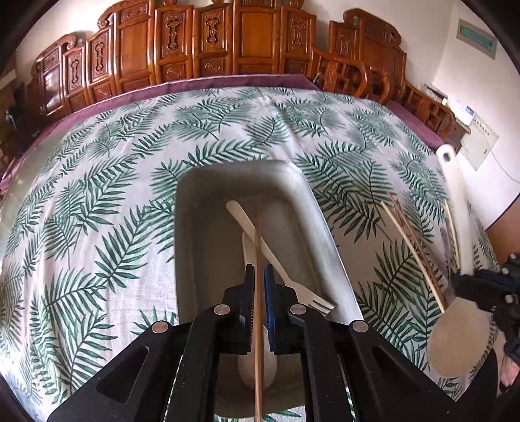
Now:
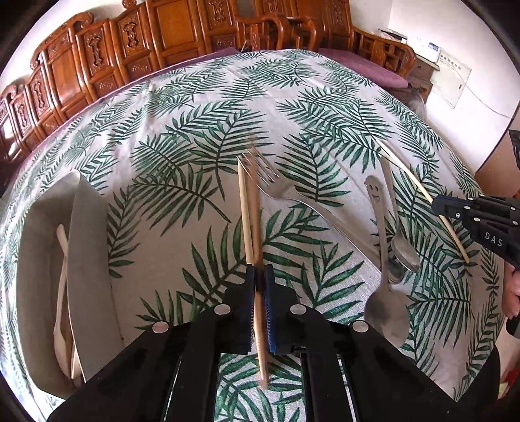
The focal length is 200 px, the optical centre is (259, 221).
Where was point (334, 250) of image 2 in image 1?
[433, 266]
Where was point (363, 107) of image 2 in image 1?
[432, 176]
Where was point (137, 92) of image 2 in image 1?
[250, 96]
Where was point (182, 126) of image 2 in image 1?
[332, 156]
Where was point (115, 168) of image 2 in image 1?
hidden
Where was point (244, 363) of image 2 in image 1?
[406, 325]
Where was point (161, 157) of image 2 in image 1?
[329, 179]
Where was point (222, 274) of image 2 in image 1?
[394, 272]
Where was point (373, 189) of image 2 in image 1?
[443, 236]
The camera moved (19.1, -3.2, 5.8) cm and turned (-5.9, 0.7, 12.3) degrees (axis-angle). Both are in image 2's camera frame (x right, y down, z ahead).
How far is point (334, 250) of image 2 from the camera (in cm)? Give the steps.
In image 1: (433, 266)
Lens distortion: too large to triangulate
Depth by eye ≈ 14.7 cm
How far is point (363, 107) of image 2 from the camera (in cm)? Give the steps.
In image 1: (432, 176)
Lens distortion: too large to triangulate
Depth by eye ≈ 25.7 cm
